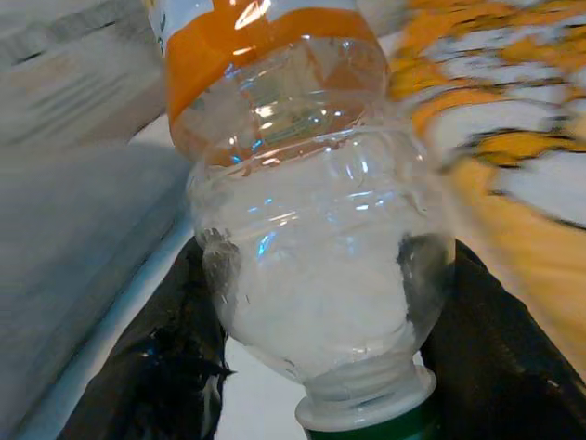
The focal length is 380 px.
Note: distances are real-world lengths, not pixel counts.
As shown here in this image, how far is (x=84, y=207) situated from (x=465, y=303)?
1.420 ft

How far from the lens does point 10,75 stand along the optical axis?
0.818 meters

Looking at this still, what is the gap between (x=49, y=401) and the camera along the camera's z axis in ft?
1.092

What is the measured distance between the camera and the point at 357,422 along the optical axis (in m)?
0.064

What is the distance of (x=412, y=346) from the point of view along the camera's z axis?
6.9 cm

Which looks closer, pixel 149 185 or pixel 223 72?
pixel 223 72

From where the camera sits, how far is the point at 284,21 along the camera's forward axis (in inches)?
2.77

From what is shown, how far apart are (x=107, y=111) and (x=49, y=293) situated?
747 millimetres

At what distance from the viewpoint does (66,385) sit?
356 mm

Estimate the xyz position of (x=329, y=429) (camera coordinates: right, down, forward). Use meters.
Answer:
(0.006, 0.036, 0.065)

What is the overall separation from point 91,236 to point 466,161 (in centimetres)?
38.9

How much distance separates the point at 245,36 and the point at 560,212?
0.301m

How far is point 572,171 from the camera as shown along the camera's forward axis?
0.312 meters

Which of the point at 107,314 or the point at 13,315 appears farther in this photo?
the point at 107,314

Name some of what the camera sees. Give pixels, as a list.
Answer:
- bottle [303,212]

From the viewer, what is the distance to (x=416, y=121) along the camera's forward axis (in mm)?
485

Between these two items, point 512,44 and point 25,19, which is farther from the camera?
point 25,19

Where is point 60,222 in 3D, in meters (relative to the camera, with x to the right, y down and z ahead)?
(-0.242, 0.002, 0.391)
